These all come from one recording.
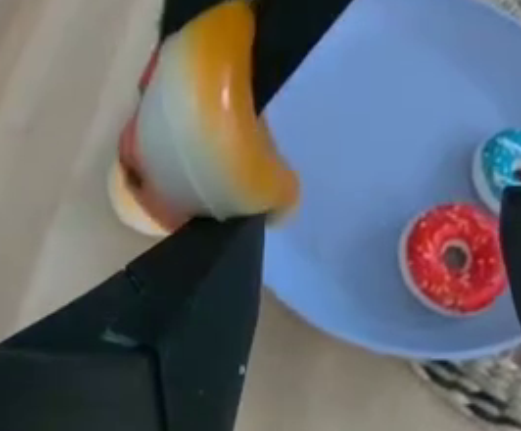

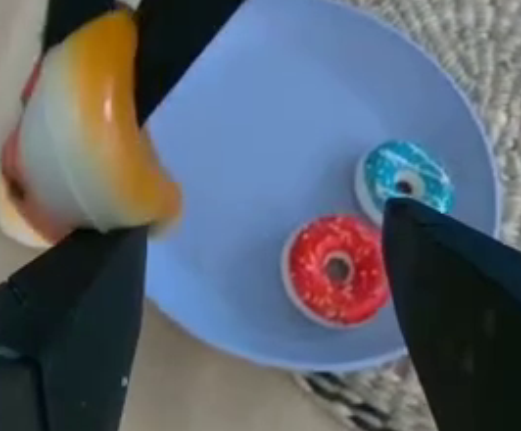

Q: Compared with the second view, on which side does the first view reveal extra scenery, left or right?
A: left
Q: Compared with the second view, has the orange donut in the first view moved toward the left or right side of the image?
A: right
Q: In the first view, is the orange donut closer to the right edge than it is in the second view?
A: yes
